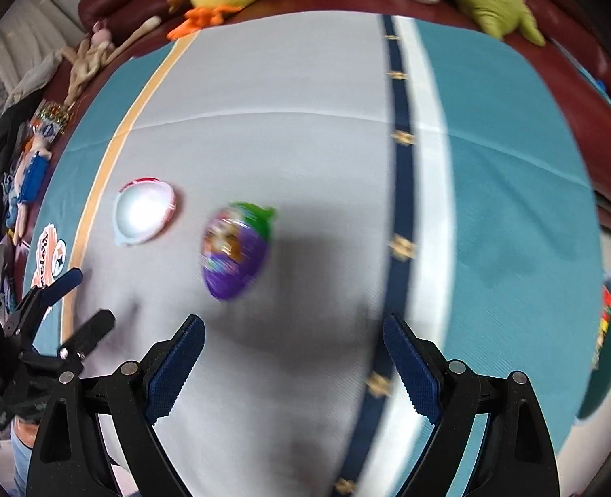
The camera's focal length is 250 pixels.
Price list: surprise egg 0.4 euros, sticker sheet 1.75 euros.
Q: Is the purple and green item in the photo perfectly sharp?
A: No, it looks somewhat blurry.
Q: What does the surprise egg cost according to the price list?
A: 0.4 euros
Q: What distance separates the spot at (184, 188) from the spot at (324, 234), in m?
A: It comes to 0.130m.
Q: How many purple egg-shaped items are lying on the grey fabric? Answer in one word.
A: One
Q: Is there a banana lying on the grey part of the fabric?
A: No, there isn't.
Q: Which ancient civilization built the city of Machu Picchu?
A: Machu Picchu was built by the Inca civilization.
